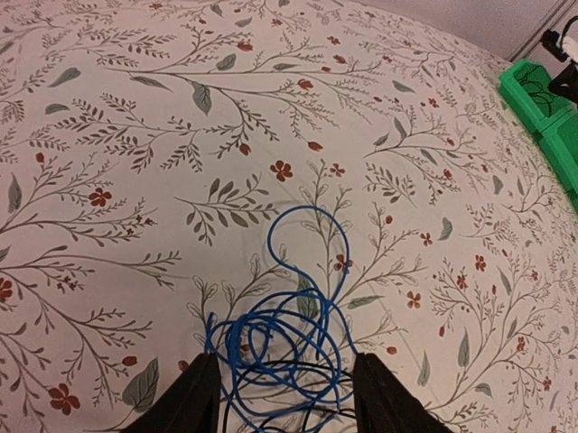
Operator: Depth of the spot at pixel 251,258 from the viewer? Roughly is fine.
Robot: Approximately 0.19 metres.
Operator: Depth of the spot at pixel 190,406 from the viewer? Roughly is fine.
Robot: Approximately 0.06 metres.
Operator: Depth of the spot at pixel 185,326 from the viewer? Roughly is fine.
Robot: Approximately 0.16 metres.
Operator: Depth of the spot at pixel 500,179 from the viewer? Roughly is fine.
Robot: Approximately 0.31 metres.
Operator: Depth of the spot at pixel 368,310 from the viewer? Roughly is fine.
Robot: Approximately 0.19 metres.
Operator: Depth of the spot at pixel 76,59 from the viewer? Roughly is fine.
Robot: Approximately 0.21 metres.
